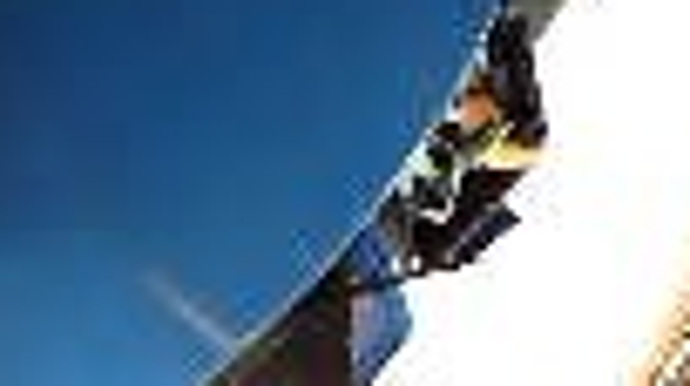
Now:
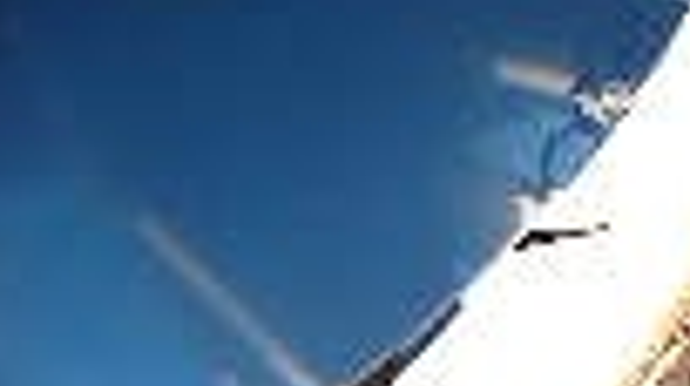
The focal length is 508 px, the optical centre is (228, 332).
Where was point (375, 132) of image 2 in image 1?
[163, 255]
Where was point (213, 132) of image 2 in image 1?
[77, 272]
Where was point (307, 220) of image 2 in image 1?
[134, 302]
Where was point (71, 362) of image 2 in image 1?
[28, 375]
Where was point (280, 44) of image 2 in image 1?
[102, 229]
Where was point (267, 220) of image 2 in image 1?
[112, 305]
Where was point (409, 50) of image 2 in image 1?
[174, 213]
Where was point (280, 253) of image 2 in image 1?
[123, 319]
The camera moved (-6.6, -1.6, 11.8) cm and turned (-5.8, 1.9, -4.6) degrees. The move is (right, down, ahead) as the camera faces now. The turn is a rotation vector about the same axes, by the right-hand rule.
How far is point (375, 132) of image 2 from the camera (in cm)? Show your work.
Match in image 1: (163, 255)
Lens distortion: too large to triangulate
Estimated depth ~ 10.5 cm
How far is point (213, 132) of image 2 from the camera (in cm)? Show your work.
Match in image 1: (77, 272)
Lens distortion: too large to triangulate
Estimated depth ~ 8.8 cm
